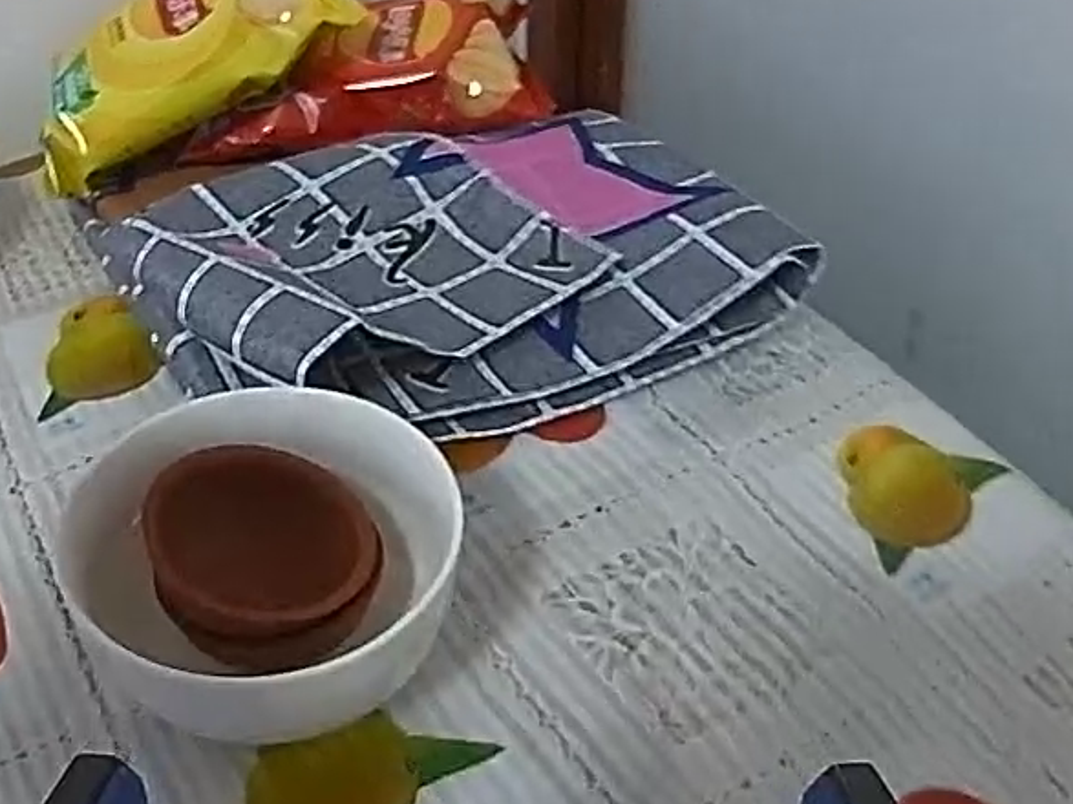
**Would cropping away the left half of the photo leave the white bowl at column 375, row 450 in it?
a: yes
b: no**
b

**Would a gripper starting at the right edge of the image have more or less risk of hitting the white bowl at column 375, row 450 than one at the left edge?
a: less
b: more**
a

